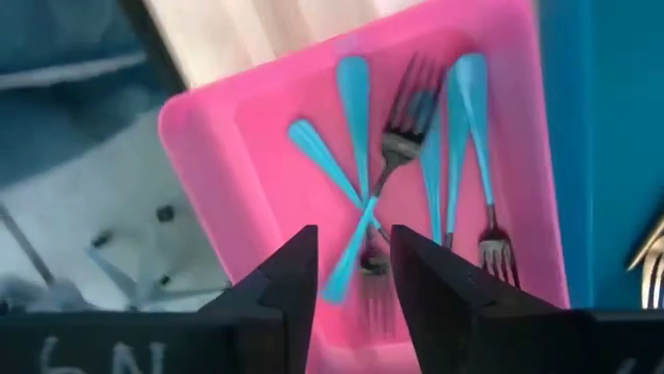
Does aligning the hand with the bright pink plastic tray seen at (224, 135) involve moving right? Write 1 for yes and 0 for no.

0

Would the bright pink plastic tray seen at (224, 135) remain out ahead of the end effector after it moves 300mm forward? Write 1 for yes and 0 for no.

0

